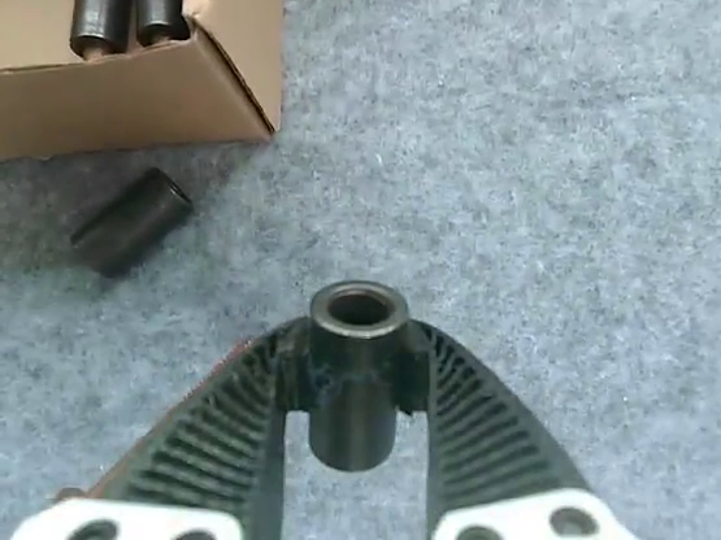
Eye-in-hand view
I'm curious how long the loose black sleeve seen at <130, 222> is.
4cm
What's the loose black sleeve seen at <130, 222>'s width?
2cm
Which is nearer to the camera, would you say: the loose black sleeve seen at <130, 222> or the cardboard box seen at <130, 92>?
the cardboard box
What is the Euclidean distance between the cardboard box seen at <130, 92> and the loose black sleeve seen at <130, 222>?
4cm
